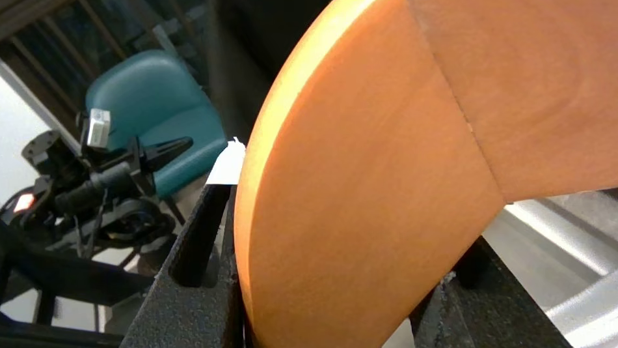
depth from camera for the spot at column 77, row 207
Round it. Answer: approx. 2 feet
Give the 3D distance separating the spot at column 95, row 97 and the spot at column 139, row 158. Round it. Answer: approx. 3 feet
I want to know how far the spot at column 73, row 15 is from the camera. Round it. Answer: approx. 5 feet
